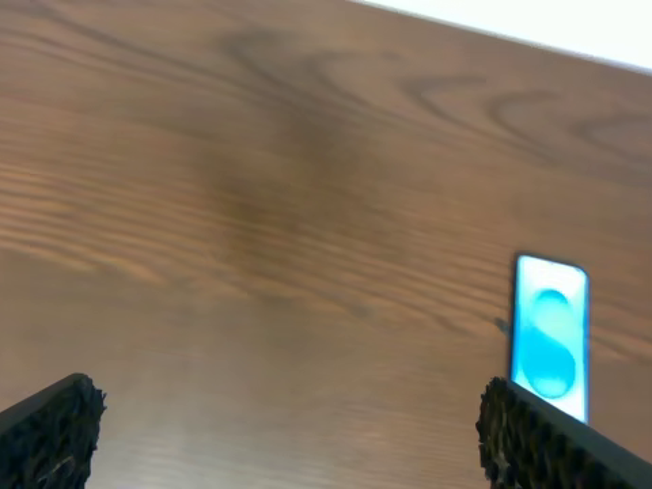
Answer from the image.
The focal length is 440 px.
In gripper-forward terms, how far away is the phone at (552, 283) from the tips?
Around 29.2 centimeters.
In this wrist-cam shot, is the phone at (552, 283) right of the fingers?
Yes.
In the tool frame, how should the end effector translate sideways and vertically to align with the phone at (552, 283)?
24.8 centimeters to the right; 14.6 centimeters down.
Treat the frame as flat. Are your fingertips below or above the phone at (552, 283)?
Below.
